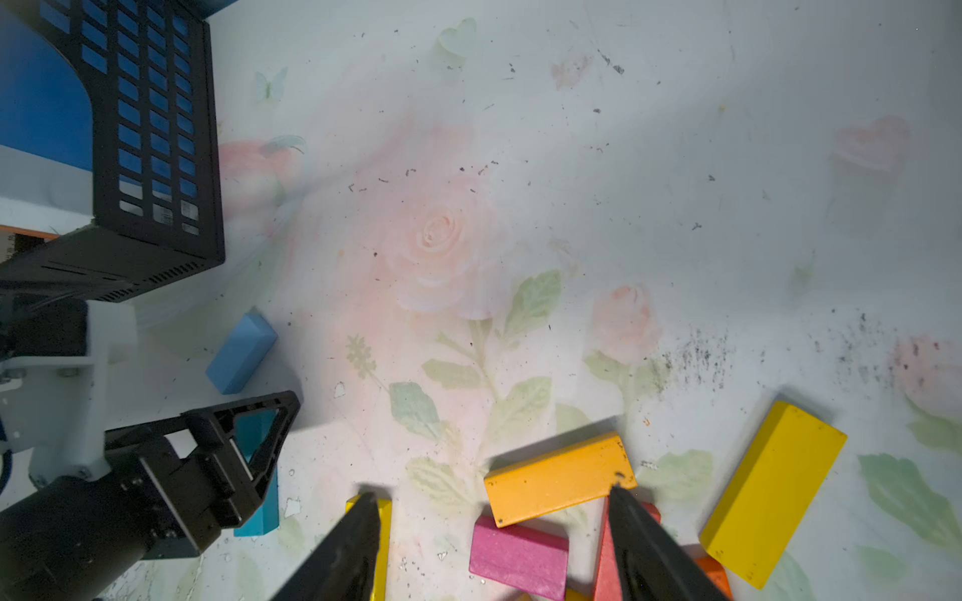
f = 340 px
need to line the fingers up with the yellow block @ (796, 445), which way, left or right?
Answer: Right
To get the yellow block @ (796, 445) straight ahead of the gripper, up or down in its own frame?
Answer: Down
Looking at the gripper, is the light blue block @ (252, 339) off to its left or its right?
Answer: Left
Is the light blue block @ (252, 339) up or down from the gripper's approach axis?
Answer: Down
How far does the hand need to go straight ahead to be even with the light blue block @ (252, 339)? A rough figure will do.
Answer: 18cm
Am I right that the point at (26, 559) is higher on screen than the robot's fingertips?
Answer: No
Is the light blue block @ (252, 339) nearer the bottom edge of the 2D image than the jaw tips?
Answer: No
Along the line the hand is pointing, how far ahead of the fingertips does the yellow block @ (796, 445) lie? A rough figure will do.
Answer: 7cm
